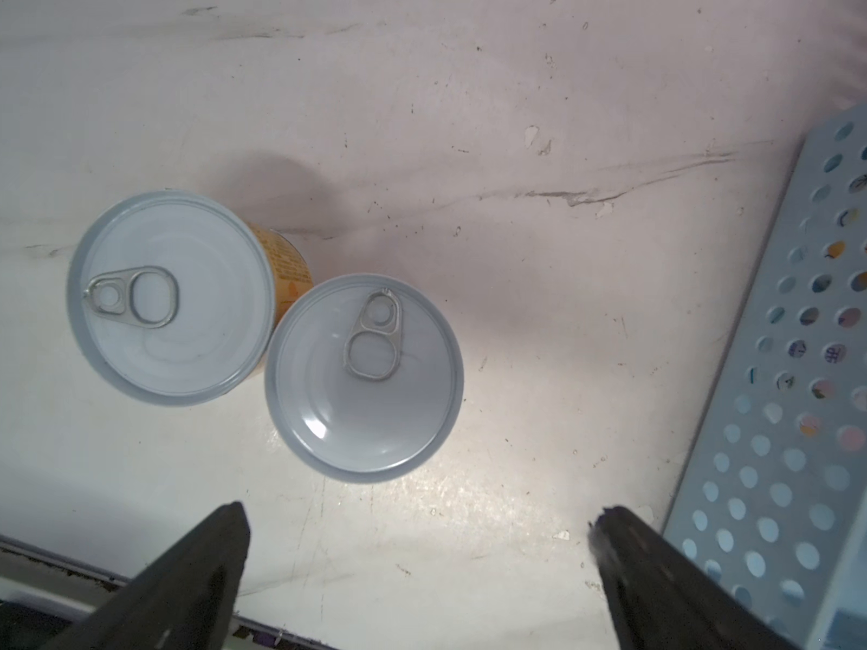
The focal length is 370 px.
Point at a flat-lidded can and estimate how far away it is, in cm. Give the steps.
Location: (365, 369)
Edges: (364, 274), (364, 482)
Span in the image = 482 - 274 = 208 px
Actual span ≈ 7.4 cm
Depth = focal length × actual span / span in the image = 370 × 7.4 / 208 = 13.2 cm
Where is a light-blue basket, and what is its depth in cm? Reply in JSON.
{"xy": [853, 294], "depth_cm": 14.8}
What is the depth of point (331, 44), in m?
0.189
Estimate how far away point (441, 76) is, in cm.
19.2
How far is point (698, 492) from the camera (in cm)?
19.0
